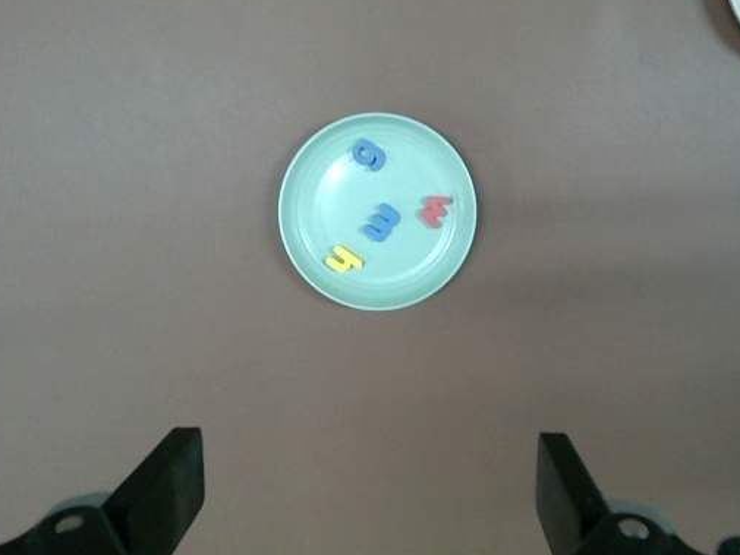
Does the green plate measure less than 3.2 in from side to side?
nope

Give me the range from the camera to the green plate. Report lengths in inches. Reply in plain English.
The scene depth at the green plate is 23.3 in.

